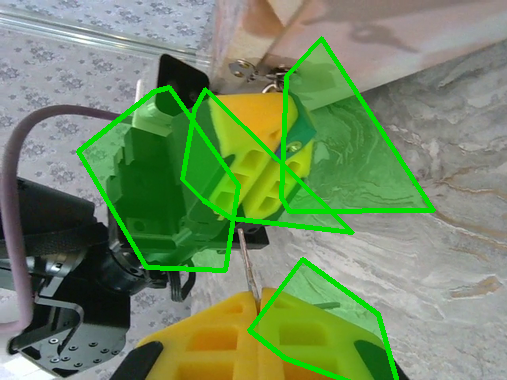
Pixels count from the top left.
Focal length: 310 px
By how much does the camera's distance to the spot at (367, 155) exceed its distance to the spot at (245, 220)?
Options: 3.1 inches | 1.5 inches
1.5 inches

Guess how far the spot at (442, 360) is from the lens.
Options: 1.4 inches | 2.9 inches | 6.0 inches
6.0 inches

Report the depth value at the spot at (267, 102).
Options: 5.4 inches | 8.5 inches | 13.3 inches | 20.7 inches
5.4 inches

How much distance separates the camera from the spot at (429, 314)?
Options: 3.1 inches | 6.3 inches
6.3 inches

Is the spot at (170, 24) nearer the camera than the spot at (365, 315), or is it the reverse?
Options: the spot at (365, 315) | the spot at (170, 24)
the spot at (365, 315)

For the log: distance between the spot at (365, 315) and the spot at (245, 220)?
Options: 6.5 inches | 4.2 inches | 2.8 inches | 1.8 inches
4.2 inches

